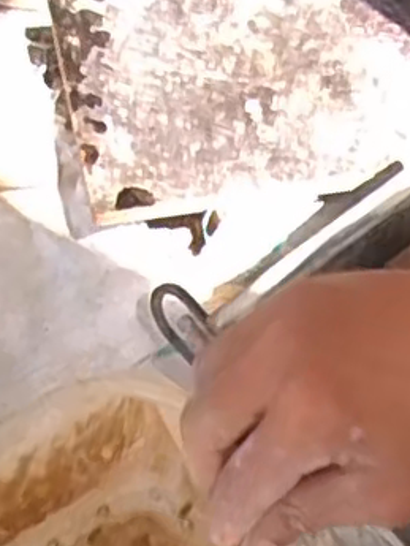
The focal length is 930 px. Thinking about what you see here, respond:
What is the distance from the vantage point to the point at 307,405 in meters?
0.279

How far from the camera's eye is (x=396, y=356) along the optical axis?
0.931 feet

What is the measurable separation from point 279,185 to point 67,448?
0.358 metres

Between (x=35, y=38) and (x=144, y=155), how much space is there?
215mm

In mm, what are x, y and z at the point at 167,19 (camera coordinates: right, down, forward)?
(-31, -209, 774)

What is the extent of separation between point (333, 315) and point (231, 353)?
38 millimetres

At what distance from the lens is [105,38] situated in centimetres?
75.6

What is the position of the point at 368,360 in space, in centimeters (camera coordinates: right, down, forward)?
(5.0, 2.7, 28.3)

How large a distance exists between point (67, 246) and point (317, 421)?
0.466 metres

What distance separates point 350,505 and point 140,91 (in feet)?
1.623

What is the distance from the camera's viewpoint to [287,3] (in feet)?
2.609

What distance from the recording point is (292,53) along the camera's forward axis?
2.507 ft

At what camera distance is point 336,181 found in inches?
27.98

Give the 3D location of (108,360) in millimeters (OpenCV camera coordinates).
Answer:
(-70, 63, 677)

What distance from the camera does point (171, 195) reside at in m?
0.688

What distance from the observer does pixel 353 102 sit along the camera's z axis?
0.749 m

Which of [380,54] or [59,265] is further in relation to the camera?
[380,54]

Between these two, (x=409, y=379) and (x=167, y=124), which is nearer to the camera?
(x=409, y=379)

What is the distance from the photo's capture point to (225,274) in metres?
0.691

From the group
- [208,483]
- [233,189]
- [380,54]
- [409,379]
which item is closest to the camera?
[409,379]

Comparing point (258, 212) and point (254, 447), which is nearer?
point (254, 447)

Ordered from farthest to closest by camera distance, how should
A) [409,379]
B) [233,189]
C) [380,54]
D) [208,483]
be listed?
[380,54]
[233,189]
[208,483]
[409,379]

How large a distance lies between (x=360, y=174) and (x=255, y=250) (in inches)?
3.98
